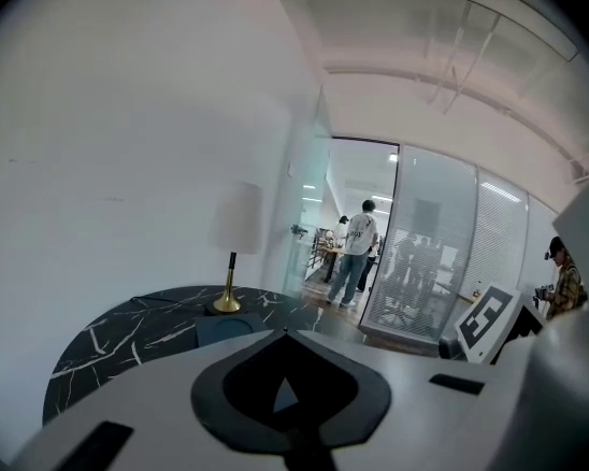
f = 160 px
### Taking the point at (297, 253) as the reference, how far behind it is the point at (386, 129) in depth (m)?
0.28 meters

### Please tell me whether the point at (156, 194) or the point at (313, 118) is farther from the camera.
the point at (313, 118)

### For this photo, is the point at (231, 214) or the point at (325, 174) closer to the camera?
the point at (231, 214)

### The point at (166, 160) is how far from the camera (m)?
0.39 meters

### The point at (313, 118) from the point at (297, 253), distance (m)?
1.28 meters

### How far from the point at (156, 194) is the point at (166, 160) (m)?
0.11 meters

